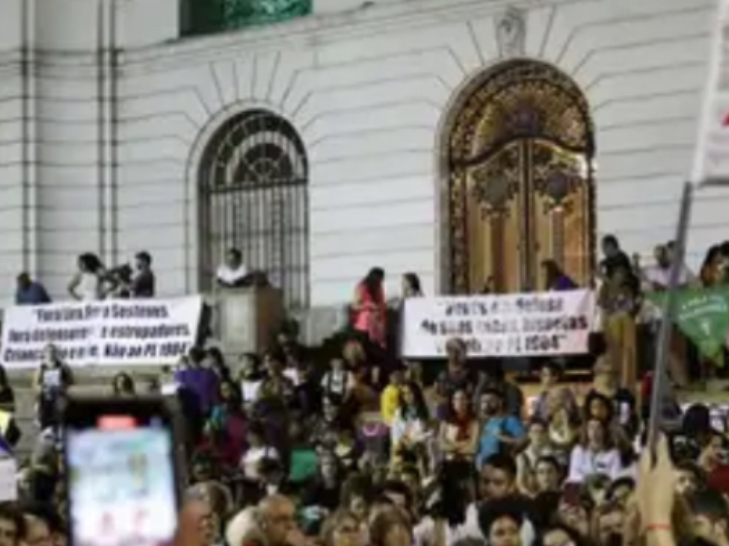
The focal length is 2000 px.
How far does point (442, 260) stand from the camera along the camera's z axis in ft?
87.9

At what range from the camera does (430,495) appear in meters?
15.1

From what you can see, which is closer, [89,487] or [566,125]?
[89,487]

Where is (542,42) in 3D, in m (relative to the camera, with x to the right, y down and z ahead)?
(2.29, -2.97, 25.84)

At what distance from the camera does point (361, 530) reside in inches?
404

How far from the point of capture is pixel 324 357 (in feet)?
76.9

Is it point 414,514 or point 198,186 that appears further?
point 198,186

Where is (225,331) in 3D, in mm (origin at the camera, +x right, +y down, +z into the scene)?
(-1827, 778, 26297)

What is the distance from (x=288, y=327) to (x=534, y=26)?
5.06 metres

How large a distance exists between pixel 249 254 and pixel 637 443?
12.3m

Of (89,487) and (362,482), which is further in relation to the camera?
(362,482)

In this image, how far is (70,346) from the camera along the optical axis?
81.9 feet

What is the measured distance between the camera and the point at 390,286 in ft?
88.1

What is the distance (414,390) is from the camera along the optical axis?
20.7 meters

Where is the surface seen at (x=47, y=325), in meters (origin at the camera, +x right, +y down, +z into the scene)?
(-3.98, 0.66, 25.20)

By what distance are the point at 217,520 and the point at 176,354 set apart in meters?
13.9

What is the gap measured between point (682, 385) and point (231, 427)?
4785 millimetres

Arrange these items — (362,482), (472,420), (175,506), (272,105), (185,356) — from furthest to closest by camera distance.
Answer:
(272,105) > (185,356) > (472,420) > (362,482) > (175,506)

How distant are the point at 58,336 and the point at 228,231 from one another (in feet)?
16.4

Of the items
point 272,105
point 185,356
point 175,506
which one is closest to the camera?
point 175,506

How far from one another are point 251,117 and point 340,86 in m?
1.89

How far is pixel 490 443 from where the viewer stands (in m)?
18.1

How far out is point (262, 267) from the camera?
94.7 feet
